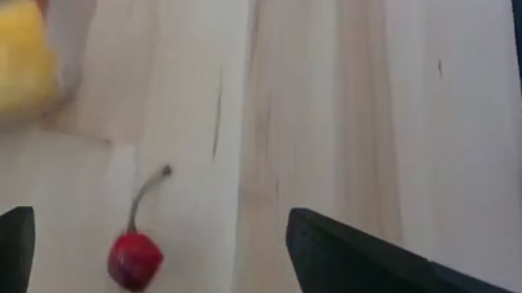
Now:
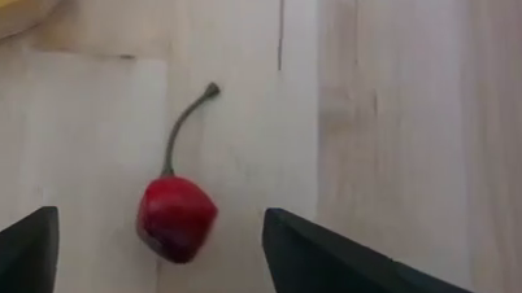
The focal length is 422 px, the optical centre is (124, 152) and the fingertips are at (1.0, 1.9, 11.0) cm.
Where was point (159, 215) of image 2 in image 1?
[123, 258]
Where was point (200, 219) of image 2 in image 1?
[152, 262]
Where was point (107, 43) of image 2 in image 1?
[94, 130]
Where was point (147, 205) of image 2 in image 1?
[115, 251]
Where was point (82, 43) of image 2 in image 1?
[76, 129]
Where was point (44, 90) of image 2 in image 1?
[46, 160]
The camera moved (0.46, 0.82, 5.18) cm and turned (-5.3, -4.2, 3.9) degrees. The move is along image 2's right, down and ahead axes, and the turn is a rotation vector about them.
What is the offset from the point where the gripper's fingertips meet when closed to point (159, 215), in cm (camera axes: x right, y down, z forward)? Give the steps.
Match in image 1: (123, 258)
Lens distortion: small
With the camera's turn undone = (123, 258) rotated by (5.3, 4.2, -3.9) degrees = (160, 216)
Disparity in x = 160 - 159 = 1 px, too small to triangulate
Depth ≈ 10.5 cm
Right of the camera = (x - centre x) * depth / focal length = (159 - 124) * 10.5 / 422 = 0.9 cm
Down from the camera = (y - centre y) * depth / focal length = (215 - 152) * 10.5 / 422 = 1.6 cm
From the fingertips = (right, down, depth) - fingertips = (0.9, 1.6, 10.5) - (1.0, 1.9, 11.0) = (-0.1, -0.3, -0.5) cm
Would closing now pinch that exact spot? yes
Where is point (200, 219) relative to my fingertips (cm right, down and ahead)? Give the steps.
Match in image 1: (152, 262)
Lens distortion: small
With the camera's turn undone = (152, 262) rotated by (5.3, 4.2, -3.9) degrees = (188, 219)
Disparity in x = 188 - 200 = -12 px
Pixels from centre = 188 - 124 = 64 px
Depth = (focal length * move right - pixels from centre * move ahead) / disparity = (422 * 0.46 - 64 * 5.18) / (-12) = (194.12 - 331.52) / (-12) = -137.4 / (-12) = 11.5 cm
Right of the camera = (x - centre x) * depth / focal length = (200 - 124) * 11.5 / 422 = 2.1 cm
Down from the camera = (y - centre y) * depth / focal length = (219 - 152) * 11.5 / 422 = 1.8 cm
From the fingertips = (right, down, depth) - fingertips = (2.1, 1.8, 11.5) - (1.0, 1.9, 11.0) = (1.1, -0.1, 0.5) cm
Would closing now pinch that exact spot? maybe
